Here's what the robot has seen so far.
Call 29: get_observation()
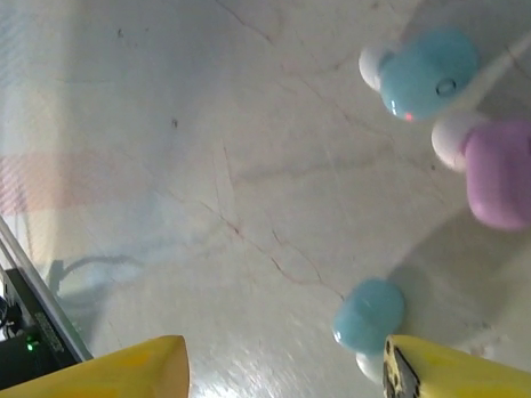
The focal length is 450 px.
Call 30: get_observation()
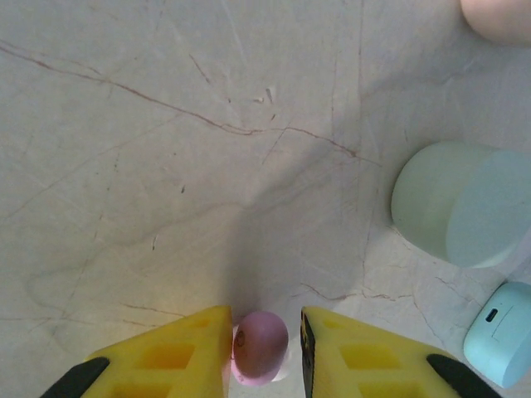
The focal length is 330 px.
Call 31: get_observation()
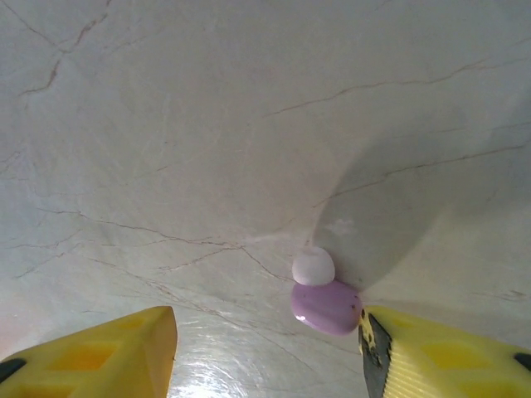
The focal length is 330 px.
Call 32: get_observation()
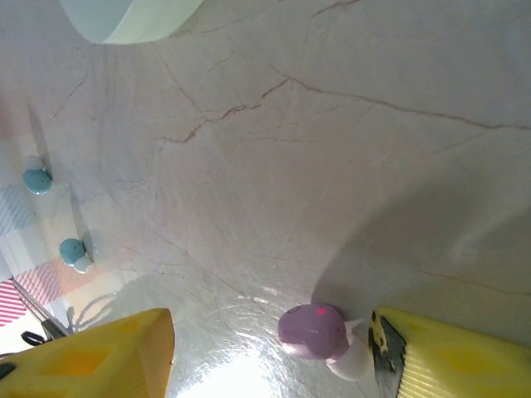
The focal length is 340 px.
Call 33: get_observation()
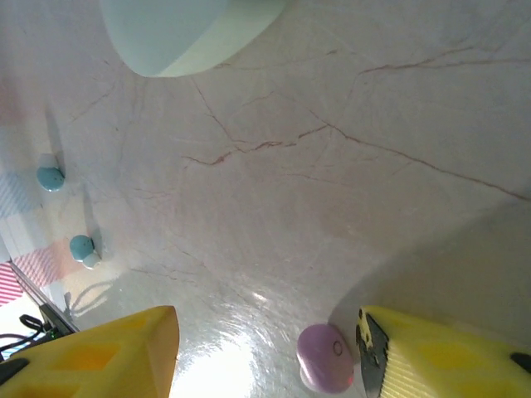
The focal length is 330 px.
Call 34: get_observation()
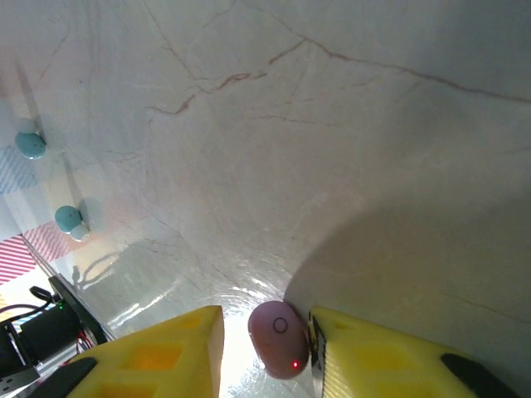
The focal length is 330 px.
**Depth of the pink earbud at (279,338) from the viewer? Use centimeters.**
Looks like 9.1 cm.

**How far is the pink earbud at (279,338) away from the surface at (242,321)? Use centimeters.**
roughly 3.6 cm

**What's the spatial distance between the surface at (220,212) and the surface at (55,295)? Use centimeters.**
I'd say 52.5 cm.

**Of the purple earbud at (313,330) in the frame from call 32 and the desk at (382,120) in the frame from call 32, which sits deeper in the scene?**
The purple earbud sits farther back.

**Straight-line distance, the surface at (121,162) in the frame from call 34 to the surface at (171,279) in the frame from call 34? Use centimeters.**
approx 6.1 cm

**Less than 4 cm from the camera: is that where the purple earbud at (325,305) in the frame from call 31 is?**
No.

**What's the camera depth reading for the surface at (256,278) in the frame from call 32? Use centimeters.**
Looks like 12.1 cm.

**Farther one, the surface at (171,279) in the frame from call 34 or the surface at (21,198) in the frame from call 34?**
The surface at (21,198) in the frame from call 34 is further.

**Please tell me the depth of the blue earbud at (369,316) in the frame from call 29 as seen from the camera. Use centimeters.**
Looks like 11.2 cm.

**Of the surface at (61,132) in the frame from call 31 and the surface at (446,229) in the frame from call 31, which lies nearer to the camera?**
The surface at (446,229) in the frame from call 31 is nearer the lens.

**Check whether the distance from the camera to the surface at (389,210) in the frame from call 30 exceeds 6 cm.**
Yes.

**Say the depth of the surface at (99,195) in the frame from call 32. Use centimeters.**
It's 19.3 cm away.

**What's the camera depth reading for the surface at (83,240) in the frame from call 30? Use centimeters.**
6.9 cm.

